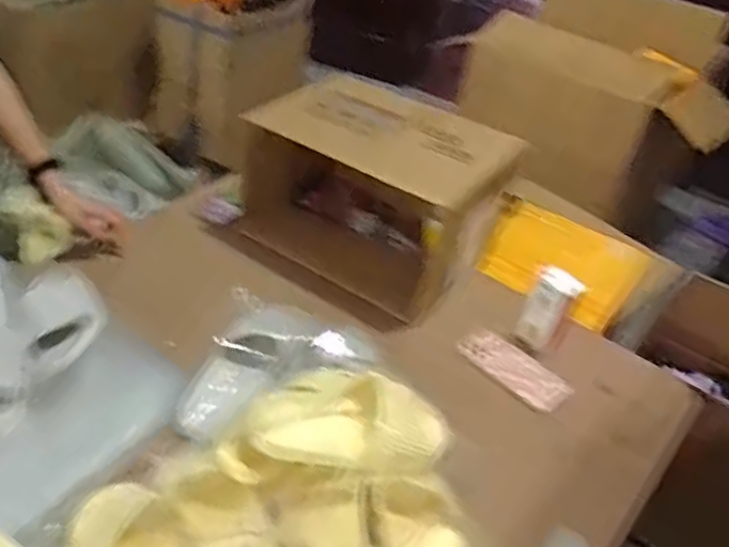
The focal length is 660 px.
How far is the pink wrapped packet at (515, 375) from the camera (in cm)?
102.0
